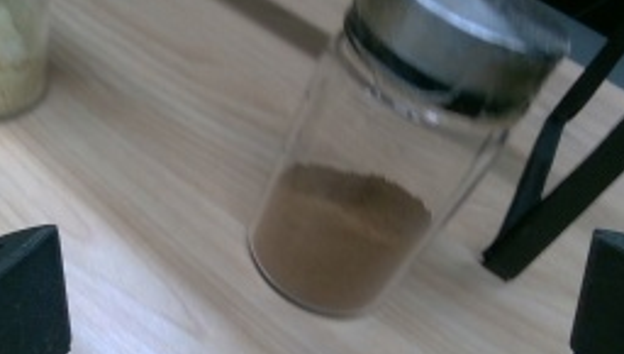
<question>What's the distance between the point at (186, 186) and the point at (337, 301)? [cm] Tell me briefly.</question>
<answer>Straight-line distance, the point at (186, 186) to the point at (337, 301): 7.4 cm.</answer>
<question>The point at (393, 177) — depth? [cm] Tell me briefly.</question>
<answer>The point at (393, 177) appears at a camera distance of 14.8 cm.</answer>
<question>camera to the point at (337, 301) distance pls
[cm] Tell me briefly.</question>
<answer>Along the camera's viewing axis, the point at (337, 301) is 17.7 cm out.</answer>
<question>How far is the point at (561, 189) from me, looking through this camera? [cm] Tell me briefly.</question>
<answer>From the viewpoint of this photo, the point at (561, 189) is 20.2 cm away.</answer>
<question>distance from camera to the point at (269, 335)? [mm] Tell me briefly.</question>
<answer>The point at (269, 335) lies at roughly 167 mm from the camera.</answer>
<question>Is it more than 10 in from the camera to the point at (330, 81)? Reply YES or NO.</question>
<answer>NO</answer>
